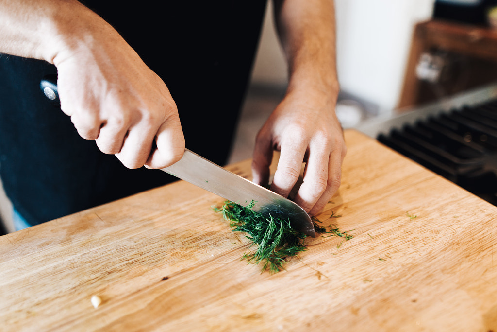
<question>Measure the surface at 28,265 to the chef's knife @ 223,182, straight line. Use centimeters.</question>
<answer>19.9</answer>
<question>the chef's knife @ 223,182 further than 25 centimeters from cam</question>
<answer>yes</answer>
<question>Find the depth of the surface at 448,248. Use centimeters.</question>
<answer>45.1</answer>
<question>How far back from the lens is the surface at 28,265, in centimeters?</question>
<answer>42.7</answer>
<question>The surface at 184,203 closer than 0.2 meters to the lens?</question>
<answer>no</answer>
